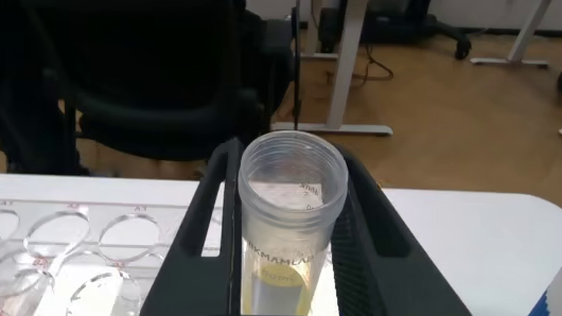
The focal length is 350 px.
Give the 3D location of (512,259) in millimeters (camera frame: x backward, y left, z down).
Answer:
(-267, -173, 76)

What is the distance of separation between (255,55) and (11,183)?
61.4 centimetres

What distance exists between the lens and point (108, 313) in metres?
0.195

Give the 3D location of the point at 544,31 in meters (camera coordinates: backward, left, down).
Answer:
(-3.128, -2.250, -1.084)

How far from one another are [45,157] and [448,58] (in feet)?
8.434

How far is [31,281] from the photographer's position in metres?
0.205

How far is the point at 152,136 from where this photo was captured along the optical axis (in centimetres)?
83.5

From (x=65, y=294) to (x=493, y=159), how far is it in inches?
70.26

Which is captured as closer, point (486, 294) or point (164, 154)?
point (486, 294)

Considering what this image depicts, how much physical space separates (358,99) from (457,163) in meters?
0.655

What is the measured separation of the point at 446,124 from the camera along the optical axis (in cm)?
183.7

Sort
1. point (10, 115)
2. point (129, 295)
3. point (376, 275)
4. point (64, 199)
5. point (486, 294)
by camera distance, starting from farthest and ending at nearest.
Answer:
point (10, 115) > point (64, 199) > point (486, 294) > point (129, 295) > point (376, 275)

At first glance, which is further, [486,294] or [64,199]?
[64,199]

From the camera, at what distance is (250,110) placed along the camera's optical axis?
2.682 ft

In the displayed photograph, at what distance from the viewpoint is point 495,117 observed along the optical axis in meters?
1.931

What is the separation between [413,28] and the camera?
265.2 centimetres

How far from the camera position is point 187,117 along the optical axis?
76.9 centimetres

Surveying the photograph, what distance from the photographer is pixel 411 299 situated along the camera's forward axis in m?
0.078

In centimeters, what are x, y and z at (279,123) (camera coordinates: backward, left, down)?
(-172.9, 1.1, -17.1)

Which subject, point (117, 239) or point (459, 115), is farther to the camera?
point (459, 115)

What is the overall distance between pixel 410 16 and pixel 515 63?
796 mm

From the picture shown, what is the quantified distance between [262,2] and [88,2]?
2.447m

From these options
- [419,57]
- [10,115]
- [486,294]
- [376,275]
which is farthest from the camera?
[419,57]
